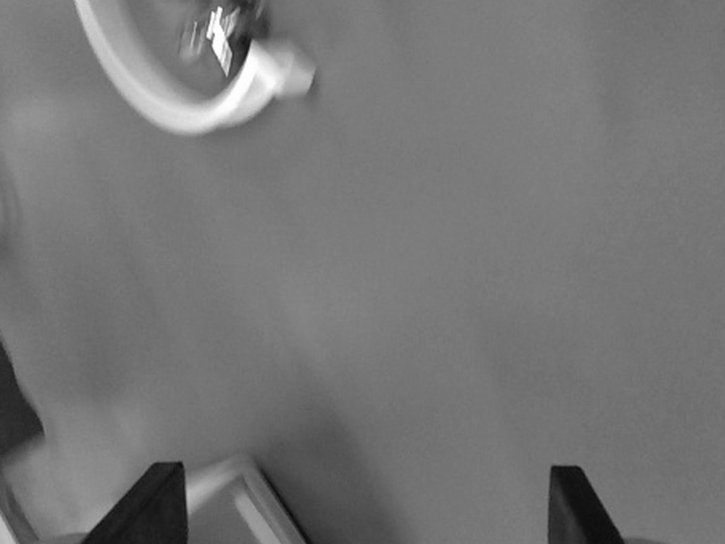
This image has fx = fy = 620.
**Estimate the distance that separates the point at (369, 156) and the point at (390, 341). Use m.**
Around 0.110m.

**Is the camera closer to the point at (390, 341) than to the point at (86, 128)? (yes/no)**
yes

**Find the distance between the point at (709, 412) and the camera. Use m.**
Maybe 0.258m.

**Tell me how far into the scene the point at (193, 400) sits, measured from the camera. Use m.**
Close to 0.534m.

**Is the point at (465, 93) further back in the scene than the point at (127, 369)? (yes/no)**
no

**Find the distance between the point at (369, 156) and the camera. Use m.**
0.317m from the camera.

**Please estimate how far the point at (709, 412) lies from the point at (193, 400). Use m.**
I'd say 0.406m.

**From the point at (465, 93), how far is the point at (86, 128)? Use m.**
Somewhere around 0.317m.

